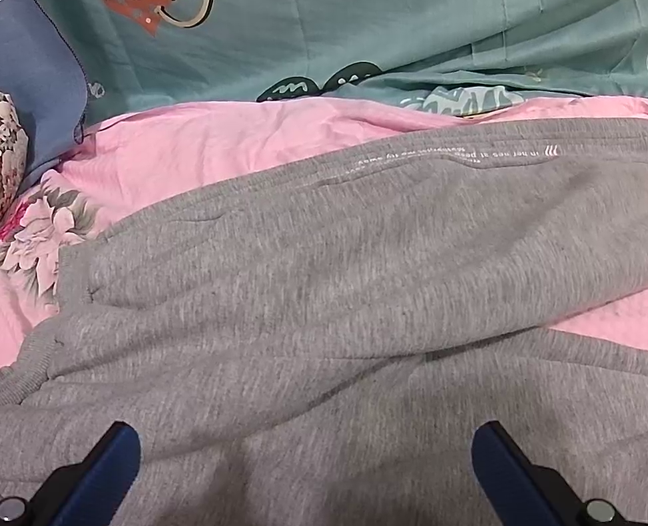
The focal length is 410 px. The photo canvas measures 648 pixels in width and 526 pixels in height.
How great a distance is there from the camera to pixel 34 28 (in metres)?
0.35

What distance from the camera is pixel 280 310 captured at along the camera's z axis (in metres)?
0.19

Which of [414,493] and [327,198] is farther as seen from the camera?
[327,198]

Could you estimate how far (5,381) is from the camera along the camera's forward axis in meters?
0.16

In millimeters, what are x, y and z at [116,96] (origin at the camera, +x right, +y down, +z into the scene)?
(-297, -254, 512)

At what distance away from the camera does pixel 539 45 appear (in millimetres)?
406

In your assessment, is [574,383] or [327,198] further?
[327,198]

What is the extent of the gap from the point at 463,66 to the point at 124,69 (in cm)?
44.5

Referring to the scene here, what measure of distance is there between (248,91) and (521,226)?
384mm

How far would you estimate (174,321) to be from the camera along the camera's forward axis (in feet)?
0.59

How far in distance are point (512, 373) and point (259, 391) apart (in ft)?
0.39

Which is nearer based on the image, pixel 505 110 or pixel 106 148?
pixel 505 110

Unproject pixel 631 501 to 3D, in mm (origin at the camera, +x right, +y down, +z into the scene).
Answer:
(130, 92, 111)

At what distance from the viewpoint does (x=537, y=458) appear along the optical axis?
0.14 metres

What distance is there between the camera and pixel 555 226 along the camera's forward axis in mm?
198

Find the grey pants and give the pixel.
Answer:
[304, 311]

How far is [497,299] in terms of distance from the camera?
0.555 feet

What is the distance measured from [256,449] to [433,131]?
26.8cm
